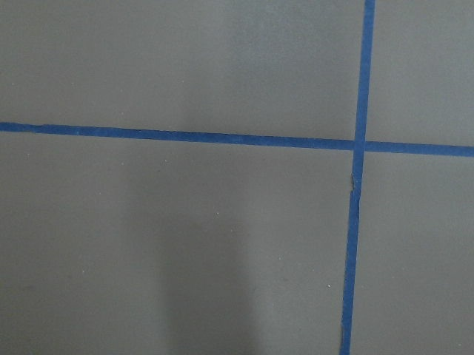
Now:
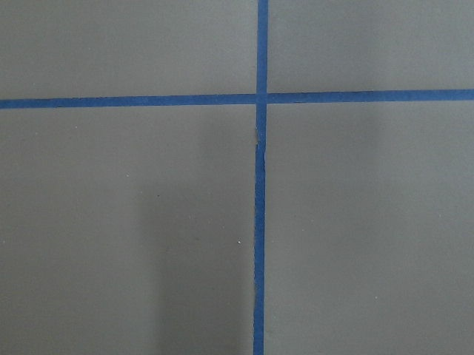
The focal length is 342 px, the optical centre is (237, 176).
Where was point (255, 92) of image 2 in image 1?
[353, 138]
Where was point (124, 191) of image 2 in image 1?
[213, 229]
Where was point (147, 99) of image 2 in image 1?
[241, 137]
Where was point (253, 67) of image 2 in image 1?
[352, 113]
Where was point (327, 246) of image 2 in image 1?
[415, 294]
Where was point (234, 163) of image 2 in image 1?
[328, 207]
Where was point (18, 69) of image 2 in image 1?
[104, 96]
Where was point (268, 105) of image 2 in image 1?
[365, 152]
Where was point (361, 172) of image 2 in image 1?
[453, 225]
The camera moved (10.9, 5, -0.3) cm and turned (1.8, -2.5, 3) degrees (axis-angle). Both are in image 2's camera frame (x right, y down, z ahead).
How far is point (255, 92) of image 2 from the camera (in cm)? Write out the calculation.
Match in image 1: (353, 138)
Lens distortion: small
Without the rotation = (353, 138) rotated by (-1.8, 2.5, -3) degrees = (368, 142)
Disparity in x = 368 - 255 = 113 px
Pixels from centre = 368 - 237 = 131 px
Depth = (focal length * move right - pixels from centre * move ahead) / disparity = (342 * 10.9 - 131 * (-0.3)) / 113 = (3727.8 - (-39.3)) / 113 = 3767.1 / 113 = 33.3 cm
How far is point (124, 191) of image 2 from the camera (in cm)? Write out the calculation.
Match in image 1: (213, 229)
Lens distortion: small
Without the rotation = (213, 229) rotated by (-1.8, 2.5, -3) degrees = (231, 241)
Disparity in x = 231 - 124 = 107 px
Pixels from centre = 231 - 237 = -6 px
Depth = (focal length * move right - pixels from centre * move ahead) / disparity = (342 * 10.9 - (-6) * (-0.3)) / 107 = (3727.8 - 1.8) / 107 = 3726 / 107 = 34.8 cm
